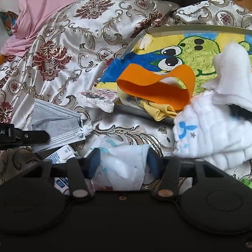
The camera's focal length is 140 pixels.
whether point x=54, y=189 is farther from the viewer than the pink cloth at x=33, y=21
(yes/no)
Answer:
no
Point x=68, y=198: less than 0.1 m from camera? (yes/no)
Answer:
yes
Which of point x=181, y=170 and point x=143, y=230 is the camera farther from?
Answer:
point x=181, y=170
Next: depth of point x=238, y=166 minus depth of point x=25, y=175. Round it.
Answer:
0.06 m
